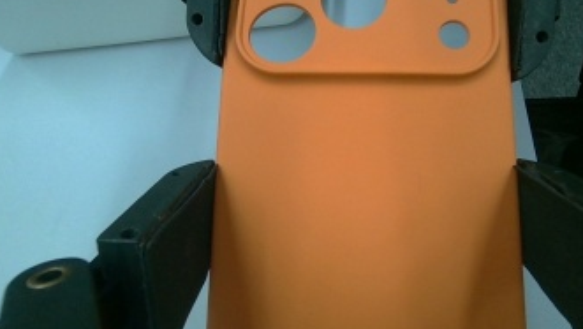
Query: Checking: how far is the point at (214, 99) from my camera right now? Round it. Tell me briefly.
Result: About 27 cm.
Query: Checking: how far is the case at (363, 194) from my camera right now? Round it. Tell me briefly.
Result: 10 cm, roughly.
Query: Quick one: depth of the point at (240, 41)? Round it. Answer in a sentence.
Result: It's about 10 cm away.
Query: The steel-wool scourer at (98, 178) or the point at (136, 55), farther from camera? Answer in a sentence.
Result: There isn't a steel-wool scourer in this view.
